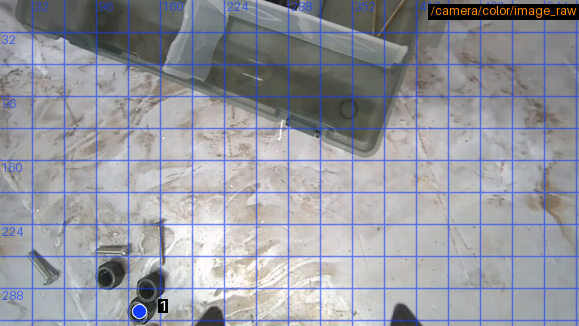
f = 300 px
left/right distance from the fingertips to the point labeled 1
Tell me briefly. Should be 15.4 cm left.
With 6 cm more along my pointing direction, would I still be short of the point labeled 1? Yes
